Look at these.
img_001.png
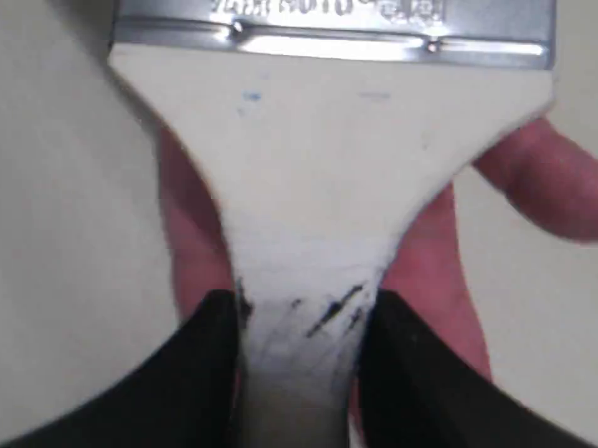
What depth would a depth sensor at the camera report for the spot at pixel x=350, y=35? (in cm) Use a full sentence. The camera sees the spot at pixel x=350, y=35 at a depth of 9.4 cm.
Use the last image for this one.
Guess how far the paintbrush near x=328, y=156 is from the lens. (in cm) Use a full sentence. The paintbrush near x=328, y=156 lies at roughly 9.4 cm from the camera.
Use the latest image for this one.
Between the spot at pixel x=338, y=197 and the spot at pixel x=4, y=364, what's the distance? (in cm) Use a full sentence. The actual distance between the spot at pixel x=338, y=197 and the spot at pixel x=4, y=364 is close to 25.9 cm.
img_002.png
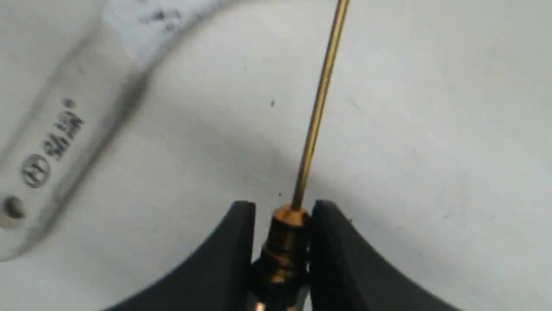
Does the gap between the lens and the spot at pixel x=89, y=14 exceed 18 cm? no
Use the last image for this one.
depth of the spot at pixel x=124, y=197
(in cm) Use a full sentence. Relative to the camera, the spot at pixel x=124, y=197 sits at a depth of 15.2 cm.
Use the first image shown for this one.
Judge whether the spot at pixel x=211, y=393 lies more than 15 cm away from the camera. no
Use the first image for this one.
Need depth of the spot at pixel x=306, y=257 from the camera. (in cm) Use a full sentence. Measured from the camera, the spot at pixel x=306, y=257 is 9.5 cm away.
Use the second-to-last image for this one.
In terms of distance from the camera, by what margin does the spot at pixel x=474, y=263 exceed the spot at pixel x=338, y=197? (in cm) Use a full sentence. Taking the spot at pixel x=338, y=197 as the reference, the spot at pixel x=474, y=263 is farther away by 22.6 cm.
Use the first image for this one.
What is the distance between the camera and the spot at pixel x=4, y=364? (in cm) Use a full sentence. The z-distance from the camera to the spot at pixel x=4, y=364 is 28.6 cm.
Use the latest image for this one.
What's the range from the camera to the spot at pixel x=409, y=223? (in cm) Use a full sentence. The distance from the camera to the spot at pixel x=409, y=223 is 15.9 cm.
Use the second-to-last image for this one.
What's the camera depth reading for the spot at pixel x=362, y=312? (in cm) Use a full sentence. The spot at pixel x=362, y=312 appears at a camera distance of 9.6 cm.
